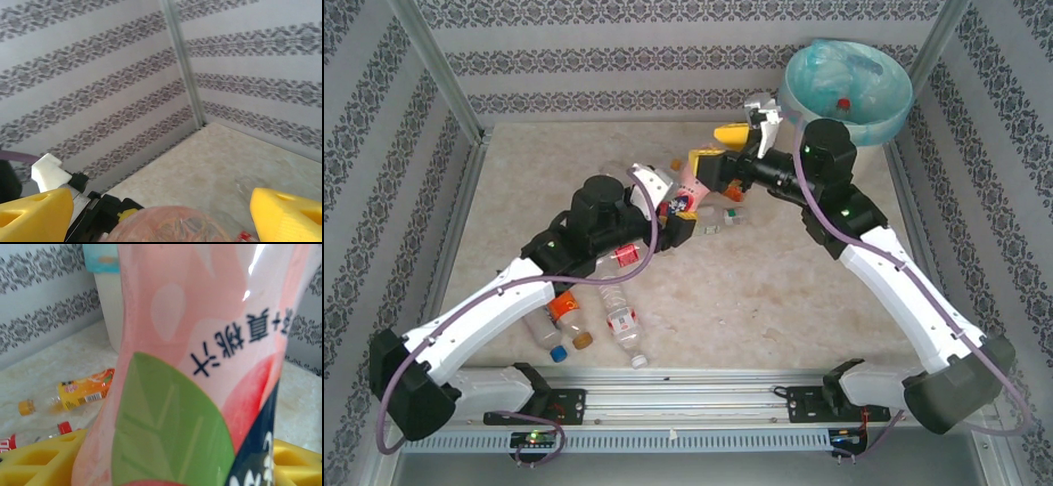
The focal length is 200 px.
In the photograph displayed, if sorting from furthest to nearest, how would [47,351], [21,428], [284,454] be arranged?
[47,351]
[21,428]
[284,454]

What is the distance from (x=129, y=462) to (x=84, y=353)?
54.8 cm

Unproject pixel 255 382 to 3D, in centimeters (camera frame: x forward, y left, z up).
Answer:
(5.2, -2.6, -0.4)

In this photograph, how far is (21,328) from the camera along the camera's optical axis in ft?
1.662

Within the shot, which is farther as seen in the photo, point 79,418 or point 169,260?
point 79,418

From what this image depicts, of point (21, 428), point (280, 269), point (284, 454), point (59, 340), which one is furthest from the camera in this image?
point (59, 340)

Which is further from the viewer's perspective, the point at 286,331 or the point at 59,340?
the point at 59,340

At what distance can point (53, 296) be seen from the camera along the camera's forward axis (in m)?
0.535

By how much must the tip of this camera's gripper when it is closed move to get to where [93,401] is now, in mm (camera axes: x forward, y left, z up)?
(337, 141, -42)

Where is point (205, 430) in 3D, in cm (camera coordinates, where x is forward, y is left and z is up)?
(5.2, -1.3, -1.7)

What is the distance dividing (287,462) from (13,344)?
2.021 feet

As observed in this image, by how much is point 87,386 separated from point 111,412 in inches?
14.73

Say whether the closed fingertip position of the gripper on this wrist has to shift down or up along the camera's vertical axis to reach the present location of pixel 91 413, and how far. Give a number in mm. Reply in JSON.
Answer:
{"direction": "down", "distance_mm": 68}

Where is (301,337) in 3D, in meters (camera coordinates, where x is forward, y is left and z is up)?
(0.589, -0.432, 0.086)

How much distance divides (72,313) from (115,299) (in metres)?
0.250

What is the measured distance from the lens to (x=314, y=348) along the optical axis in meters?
0.579

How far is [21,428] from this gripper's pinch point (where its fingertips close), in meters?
0.424

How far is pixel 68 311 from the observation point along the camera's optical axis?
0.594 meters

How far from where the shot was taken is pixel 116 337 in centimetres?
52.2

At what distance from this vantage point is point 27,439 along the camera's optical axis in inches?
15.06

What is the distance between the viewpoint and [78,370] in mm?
517

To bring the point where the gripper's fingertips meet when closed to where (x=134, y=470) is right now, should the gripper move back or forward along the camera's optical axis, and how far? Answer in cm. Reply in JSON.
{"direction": "back", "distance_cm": 3.9}

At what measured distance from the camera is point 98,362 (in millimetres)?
542

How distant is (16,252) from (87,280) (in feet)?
0.636

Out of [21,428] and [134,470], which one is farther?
[21,428]

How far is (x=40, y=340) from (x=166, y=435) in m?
0.619

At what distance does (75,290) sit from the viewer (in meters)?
0.579
